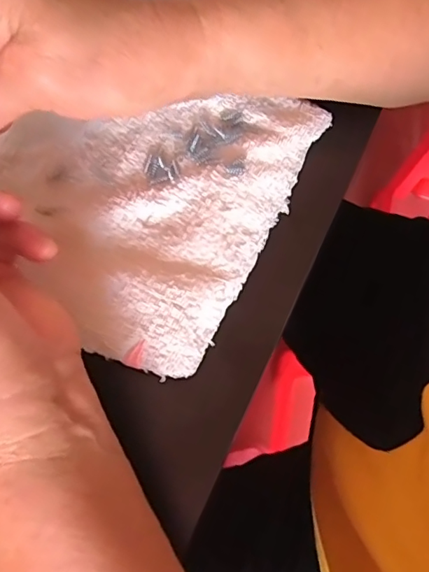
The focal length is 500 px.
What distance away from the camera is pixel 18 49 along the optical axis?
192mm

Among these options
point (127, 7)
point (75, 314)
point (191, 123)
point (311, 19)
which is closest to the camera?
point (127, 7)

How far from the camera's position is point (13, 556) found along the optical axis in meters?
0.19

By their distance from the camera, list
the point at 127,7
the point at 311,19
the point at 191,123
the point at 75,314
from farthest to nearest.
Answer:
1. the point at 191,123
2. the point at 75,314
3. the point at 311,19
4. the point at 127,7

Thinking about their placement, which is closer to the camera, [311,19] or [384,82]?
[311,19]

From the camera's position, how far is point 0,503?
195mm

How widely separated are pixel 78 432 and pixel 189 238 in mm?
111

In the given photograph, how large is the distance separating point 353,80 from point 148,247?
0.15 meters

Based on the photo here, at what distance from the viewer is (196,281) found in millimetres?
268

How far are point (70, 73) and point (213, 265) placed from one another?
11.7 centimetres

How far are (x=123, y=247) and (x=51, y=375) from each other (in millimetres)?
94

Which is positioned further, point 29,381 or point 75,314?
point 75,314

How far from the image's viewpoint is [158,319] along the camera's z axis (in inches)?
10.31

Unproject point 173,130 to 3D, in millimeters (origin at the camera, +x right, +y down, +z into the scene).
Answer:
(-24, -96, 306)

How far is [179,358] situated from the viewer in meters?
0.26

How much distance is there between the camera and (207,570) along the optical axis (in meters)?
0.39

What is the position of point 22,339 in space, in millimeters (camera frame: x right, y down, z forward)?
(-72, 19, 210)

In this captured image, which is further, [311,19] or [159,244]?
[159,244]

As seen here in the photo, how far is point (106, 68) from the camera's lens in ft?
0.67

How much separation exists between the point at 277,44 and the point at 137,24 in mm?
67

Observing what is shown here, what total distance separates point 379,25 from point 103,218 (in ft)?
0.60

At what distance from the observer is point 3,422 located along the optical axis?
199mm

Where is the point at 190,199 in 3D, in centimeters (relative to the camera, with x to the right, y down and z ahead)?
(-1.3, -5.0, 28.5)
